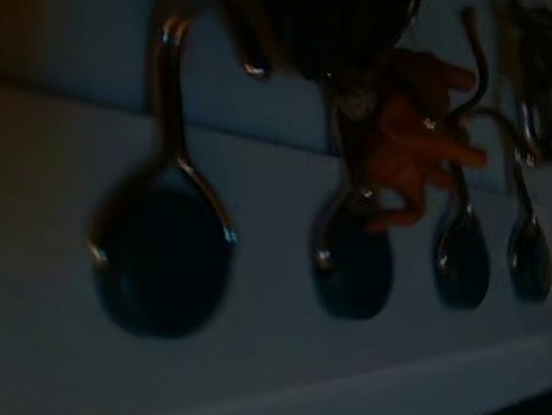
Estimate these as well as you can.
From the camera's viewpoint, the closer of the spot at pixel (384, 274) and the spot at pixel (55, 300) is the spot at pixel (55, 300).
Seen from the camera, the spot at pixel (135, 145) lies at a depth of 89 mm.
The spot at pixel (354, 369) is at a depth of 125 mm.
